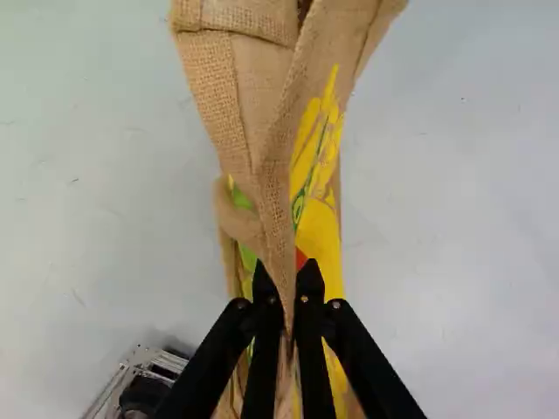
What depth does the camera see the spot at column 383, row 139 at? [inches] 16.8 in
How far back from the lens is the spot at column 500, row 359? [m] 0.597 m
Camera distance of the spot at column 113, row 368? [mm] 569 mm
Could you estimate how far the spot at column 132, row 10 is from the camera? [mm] 356 mm
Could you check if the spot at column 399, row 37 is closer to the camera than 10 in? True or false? False
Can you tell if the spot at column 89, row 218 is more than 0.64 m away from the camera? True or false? False
